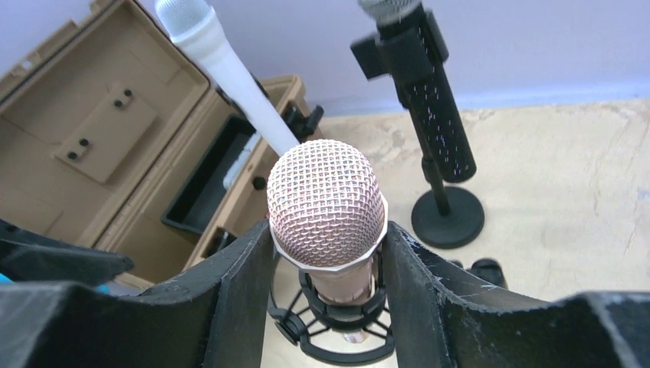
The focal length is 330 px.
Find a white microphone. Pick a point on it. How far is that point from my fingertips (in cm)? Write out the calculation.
Where the fingertips would meet: pixel (326, 247), depth ~ 14.8 cm
White microphone: pixel (328, 206), depth ~ 11.6 cm
Ahead = object depth - fingertip depth = 11.6 - 14.8 = -3.2 cm
Right of the fingertips ~ 0.1 cm
Down from the fingertips ~ -2.0 cm
Total distance = sqrt(ahead**2 + right**2 + down**2) = sqrt((-3.2)**2 + 0.1**2 + (-2.0)**2) = 3.8 cm
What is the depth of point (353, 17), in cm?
59.5
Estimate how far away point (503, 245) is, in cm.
46.8
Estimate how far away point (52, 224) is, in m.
0.54
